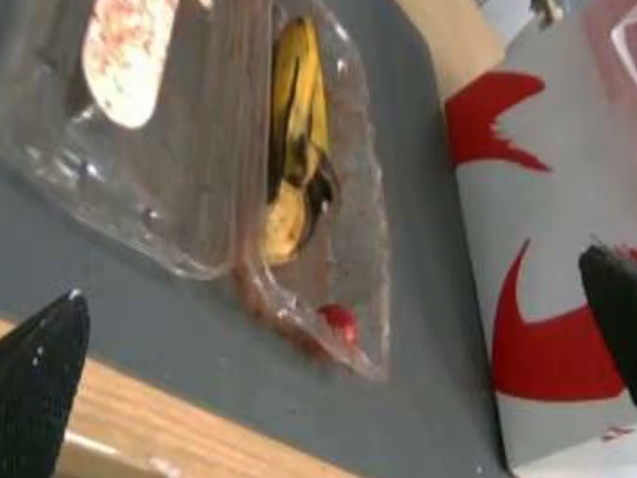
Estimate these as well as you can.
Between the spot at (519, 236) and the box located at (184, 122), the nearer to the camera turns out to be the box located at (184, 122).
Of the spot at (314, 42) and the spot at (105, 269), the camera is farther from the spot at (314, 42).
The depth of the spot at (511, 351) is 465 millimeters.
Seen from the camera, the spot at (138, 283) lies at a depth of 227 millimeters.
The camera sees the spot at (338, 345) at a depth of 289 millimeters.
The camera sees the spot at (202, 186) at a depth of 266 millimeters.
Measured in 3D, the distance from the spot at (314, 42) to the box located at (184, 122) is 116 millimeters.
